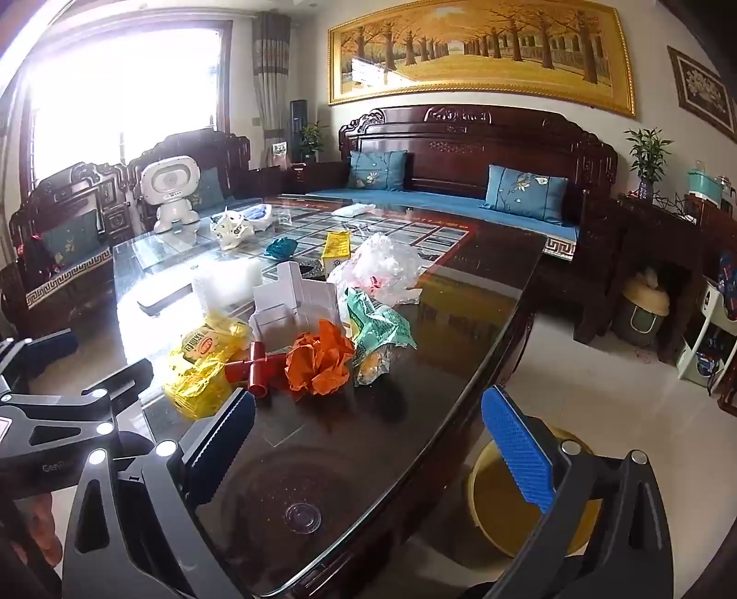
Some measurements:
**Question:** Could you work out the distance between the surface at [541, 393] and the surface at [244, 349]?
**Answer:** About 98.1 centimeters

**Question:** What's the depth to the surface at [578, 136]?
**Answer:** About 106.6 centimeters

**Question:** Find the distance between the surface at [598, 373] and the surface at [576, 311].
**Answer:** About 42.6 centimeters

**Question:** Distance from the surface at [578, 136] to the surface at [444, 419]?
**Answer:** About 183.2 centimeters

